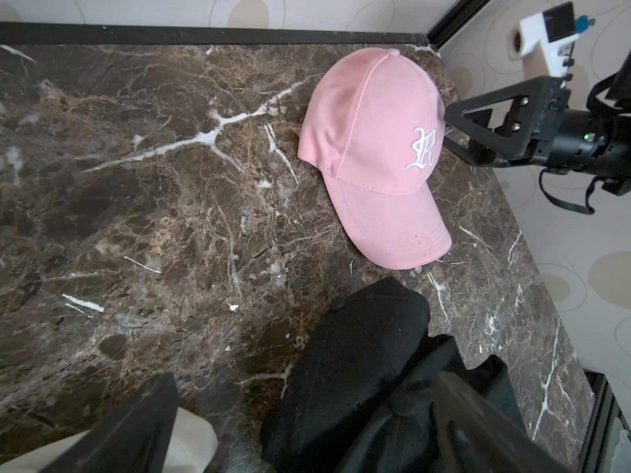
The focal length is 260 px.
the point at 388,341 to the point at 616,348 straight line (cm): 63
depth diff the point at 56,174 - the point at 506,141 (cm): -8
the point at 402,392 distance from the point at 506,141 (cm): 24
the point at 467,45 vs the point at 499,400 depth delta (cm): 33
